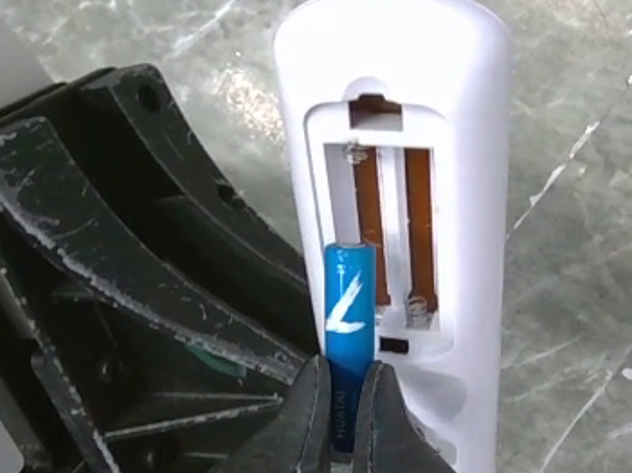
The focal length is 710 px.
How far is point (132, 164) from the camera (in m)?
0.181
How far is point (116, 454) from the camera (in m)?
0.178
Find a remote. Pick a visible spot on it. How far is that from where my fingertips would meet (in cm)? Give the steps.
Where the fingertips would meet: at (349, 375), depth: about 14.9 cm
Remote: at (422, 94), depth: about 12.3 cm
Forward = object depth - fingertip depth = 12.3 - 14.9 = -2.6 cm
Right of the fingertips: about 1.4 cm
Down from the fingertips: about -5.2 cm
Straight-line distance = sqrt(forward^2 + right^2 + down^2) = sqrt((-2.6)^2 + 1.4^2 + (-5.2)^2) = 6.0 cm
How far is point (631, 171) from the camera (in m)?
0.312
